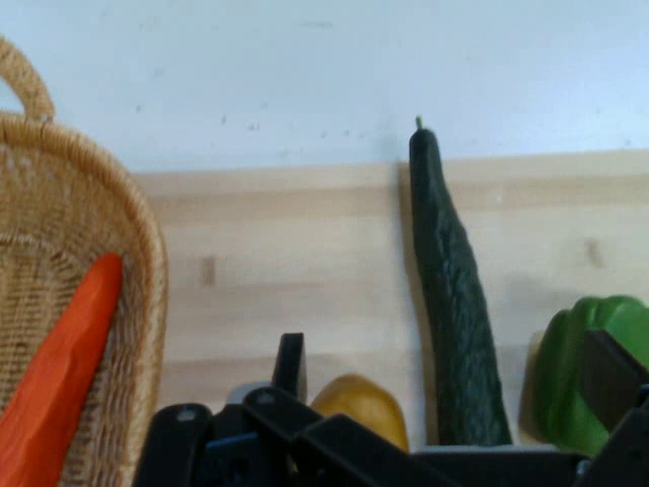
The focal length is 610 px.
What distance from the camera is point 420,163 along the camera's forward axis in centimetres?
40.4

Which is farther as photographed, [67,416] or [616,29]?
[616,29]

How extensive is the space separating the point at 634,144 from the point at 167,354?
0.362 meters

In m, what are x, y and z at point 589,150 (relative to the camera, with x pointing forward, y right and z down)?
(0.455, 0.195, -0.068)

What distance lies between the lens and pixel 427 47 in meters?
0.517

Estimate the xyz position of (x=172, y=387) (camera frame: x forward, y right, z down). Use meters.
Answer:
(0.363, -0.090, 0.085)

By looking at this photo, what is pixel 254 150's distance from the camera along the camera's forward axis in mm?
462

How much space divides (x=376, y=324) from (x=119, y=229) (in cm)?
16.7

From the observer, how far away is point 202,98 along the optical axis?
1.606 ft

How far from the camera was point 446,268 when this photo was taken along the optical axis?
0.357 meters

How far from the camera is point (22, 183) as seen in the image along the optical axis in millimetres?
395

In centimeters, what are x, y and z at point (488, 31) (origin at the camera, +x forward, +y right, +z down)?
(52.6, 13.9, -17.9)

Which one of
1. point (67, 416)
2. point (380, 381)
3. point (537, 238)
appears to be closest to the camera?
point (67, 416)

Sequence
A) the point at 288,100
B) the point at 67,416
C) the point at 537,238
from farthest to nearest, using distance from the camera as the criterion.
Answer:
1. the point at 288,100
2. the point at 537,238
3. the point at 67,416

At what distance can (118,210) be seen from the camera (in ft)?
1.203

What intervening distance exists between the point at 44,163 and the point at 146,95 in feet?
0.429

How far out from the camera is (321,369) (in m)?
0.367

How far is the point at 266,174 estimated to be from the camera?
0.438 meters

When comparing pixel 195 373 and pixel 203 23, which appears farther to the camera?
pixel 203 23

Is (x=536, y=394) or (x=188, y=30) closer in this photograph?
(x=536, y=394)

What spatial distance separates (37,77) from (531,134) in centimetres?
34.1

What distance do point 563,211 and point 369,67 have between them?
0.641 ft

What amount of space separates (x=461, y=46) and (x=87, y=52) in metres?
0.314
